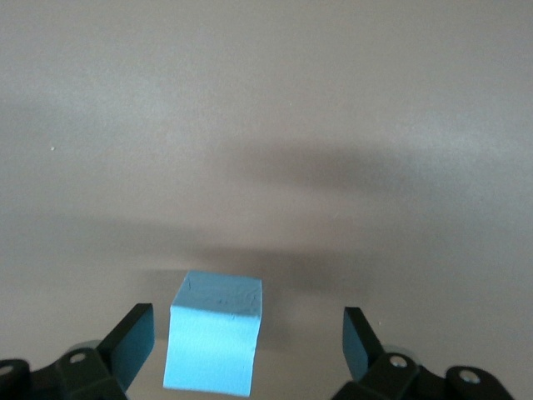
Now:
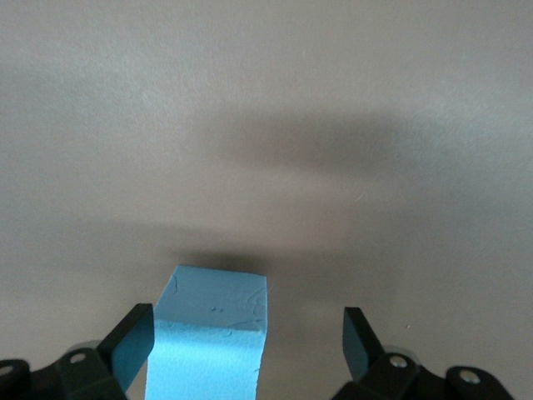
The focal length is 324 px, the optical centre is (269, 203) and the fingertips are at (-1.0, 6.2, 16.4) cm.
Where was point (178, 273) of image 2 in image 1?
[191, 276]
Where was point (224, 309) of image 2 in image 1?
[228, 301]
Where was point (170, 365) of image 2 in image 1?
[186, 343]
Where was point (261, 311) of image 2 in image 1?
[257, 303]
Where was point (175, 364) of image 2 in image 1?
[190, 343]
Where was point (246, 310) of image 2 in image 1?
[245, 302]
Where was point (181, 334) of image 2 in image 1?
[194, 318]
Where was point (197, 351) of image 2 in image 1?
[207, 332]
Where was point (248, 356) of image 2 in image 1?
[247, 336]
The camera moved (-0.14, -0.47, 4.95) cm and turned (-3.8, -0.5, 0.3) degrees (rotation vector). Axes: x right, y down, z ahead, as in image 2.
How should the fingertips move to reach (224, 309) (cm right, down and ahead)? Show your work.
Same point in image 1: (228, 301)
Lens distortion: small
With the camera's turn undone = (228, 301) rotated by (3.8, 0.5, -0.3) degrees = (232, 278)
Shift in y = 278 − 309 = -31 px
Pixels from centre = 278 − 203 = 75 px
Depth = (focal length × move down − pixels from centre × move ahead) / shift = (324 × (-0.47) − 75 × 4.95) / (-31) = (-152.28 − 371.25) / (-31) = -523.53 / (-31) = 16.9 cm
Right of the camera = (x − centre x) × depth / focal length = (224 − 269) × 16.9 / 324 = -2.3 cm
Down from the camera = (y − centre y) × depth / focal length = (309 − 203) × 16.9 / 324 = 5.5 cm
Offset = (right, down, depth) − fingertips = (-2.3, 5.5, 16.9) − (-1.0, 6.2, 16.4) = (-1.3, -0.7, 0.5) cm
Would closing now pinch that exact spot? maybe
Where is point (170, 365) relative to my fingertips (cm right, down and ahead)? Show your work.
Same point in image 1: (186, 343)
Lens distortion: small
With the camera's turn undone = (186, 343) rotated by (3.8, 0.5, -0.3) degrees = (192, 318)
Shift in y = 318 − 365 = -47 px
Pixels from centre = 318 − 203 = 115 px
Depth = (focal length × move down − pixels from centre × move ahead) / shift = (324 × (-0.47) − 115 × 4.95) / (-47) = (-152.28 − 569.25) / (-47) = -721.53 / (-47) = 15.4 cm
Right of the camera = (x − centre x) × depth / focal length = (170 − 269) × 15.4 / 324 = -4.7 cm
Down from the camera = (y − centre y) × depth / focal length = (365 − 203) × 15.4 / 324 = 7.7 cm
Offset = (right, down, depth) − fingertips = (-4.7, 7.7, 15.4) − (-1.0, 6.2, 16.4) = (-3.7, 1.5, -1.0) cm
Would closing now pinch that exact spot? maybe
